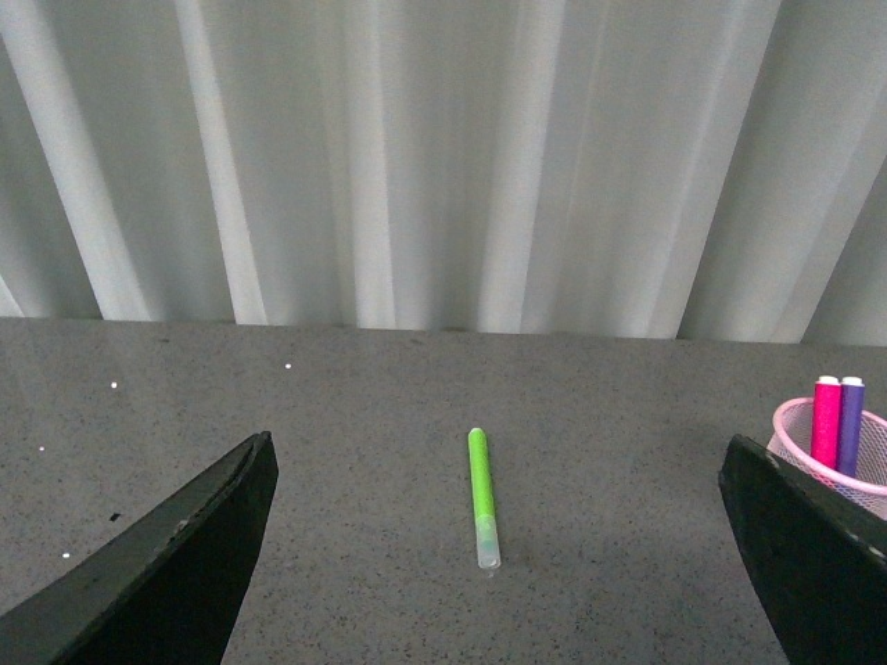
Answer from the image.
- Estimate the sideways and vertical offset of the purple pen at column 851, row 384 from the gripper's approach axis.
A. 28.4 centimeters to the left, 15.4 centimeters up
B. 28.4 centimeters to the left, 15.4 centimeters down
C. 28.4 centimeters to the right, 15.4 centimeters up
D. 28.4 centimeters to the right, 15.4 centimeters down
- D
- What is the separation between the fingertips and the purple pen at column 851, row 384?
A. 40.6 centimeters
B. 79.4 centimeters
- A
